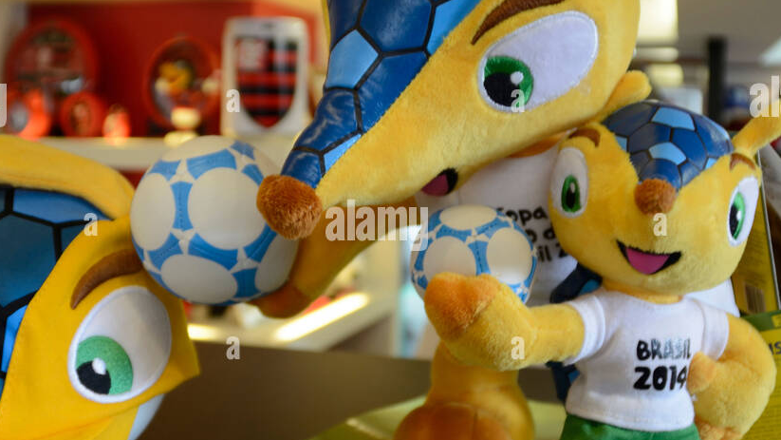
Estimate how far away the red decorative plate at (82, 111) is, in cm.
204.3
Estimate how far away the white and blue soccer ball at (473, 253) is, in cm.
48.1
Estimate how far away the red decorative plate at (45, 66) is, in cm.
206.6
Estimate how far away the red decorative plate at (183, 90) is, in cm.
195.3
